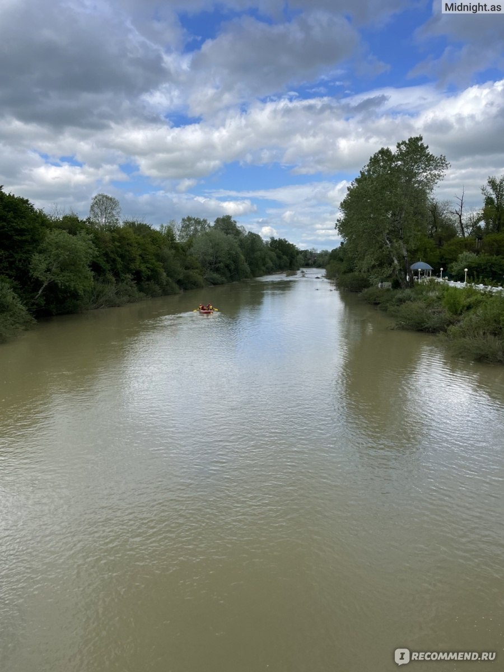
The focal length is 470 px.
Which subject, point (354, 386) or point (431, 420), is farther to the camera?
point (354, 386)

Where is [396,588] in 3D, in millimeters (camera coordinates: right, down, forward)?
(1518, 2662, 4973)

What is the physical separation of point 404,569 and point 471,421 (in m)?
5.94

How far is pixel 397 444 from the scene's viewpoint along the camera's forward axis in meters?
9.00

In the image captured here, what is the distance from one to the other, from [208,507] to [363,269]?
31455mm

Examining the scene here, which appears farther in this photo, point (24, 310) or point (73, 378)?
point (24, 310)

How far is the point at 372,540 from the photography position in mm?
5875

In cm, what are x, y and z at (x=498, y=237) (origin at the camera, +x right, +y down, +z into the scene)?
(2156, -866, 4138)

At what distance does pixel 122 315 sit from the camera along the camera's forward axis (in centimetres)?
3092

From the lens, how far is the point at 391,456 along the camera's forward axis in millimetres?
8453

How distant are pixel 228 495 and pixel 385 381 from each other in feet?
26.5

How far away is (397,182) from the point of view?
32.1 meters

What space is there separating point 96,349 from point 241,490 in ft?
43.8

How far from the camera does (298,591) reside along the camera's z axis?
16.3 feet

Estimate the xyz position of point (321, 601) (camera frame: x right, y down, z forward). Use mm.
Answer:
(703, 2703, 4805)

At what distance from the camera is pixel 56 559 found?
18.1 ft

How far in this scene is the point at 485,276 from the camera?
33.6m

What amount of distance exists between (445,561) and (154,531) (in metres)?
3.54

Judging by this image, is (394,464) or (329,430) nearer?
(394,464)

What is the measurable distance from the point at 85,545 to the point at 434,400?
903 cm

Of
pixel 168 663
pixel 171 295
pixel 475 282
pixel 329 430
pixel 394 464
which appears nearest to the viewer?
pixel 168 663

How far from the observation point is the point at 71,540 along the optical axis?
5.89 m

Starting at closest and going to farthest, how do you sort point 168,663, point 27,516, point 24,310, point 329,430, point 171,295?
1. point 168,663
2. point 27,516
3. point 329,430
4. point 24,310
5. point 171,295
